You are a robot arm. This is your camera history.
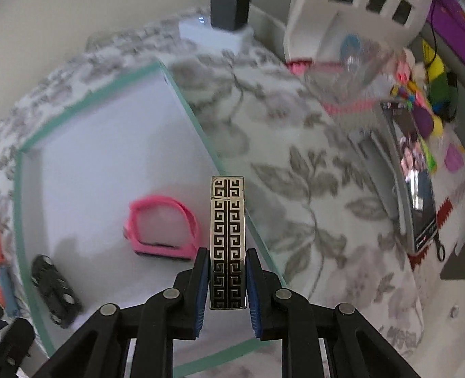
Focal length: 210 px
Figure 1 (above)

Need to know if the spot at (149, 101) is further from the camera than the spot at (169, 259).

Yes.

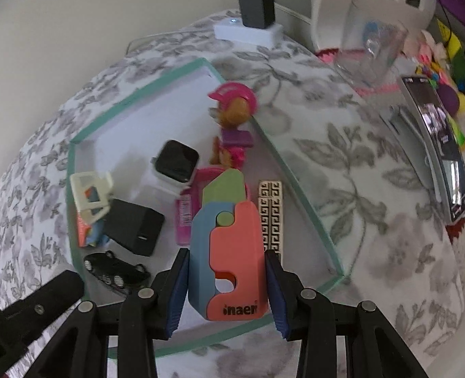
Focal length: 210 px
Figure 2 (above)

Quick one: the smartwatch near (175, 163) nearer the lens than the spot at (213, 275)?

No.

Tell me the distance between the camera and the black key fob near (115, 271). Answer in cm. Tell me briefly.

About 15.0 cm from the camera.

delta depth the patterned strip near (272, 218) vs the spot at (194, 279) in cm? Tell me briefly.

5.6 cm more distance.

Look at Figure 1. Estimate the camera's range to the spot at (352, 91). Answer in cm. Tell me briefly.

About 22.1 cm.

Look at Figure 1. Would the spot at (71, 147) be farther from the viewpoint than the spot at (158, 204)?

Yes.

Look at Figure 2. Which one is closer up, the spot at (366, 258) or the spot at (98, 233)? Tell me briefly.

The spot at (366, 258) is nearer the lens.

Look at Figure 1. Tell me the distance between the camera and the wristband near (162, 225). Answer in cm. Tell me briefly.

About 16.5 cm from the camera.

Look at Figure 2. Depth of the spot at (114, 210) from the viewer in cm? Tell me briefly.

Maybe 17.5 cm.

